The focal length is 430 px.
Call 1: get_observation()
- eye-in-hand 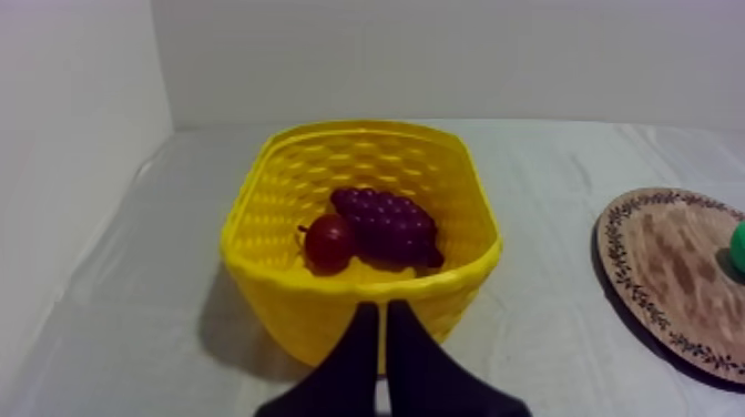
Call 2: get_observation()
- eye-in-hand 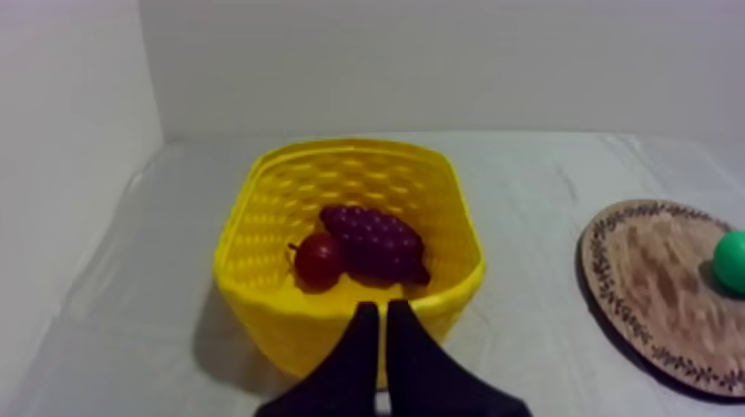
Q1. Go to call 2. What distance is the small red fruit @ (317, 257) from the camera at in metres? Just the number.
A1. 0.391

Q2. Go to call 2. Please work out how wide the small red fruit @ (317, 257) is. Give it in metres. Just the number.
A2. 0.045

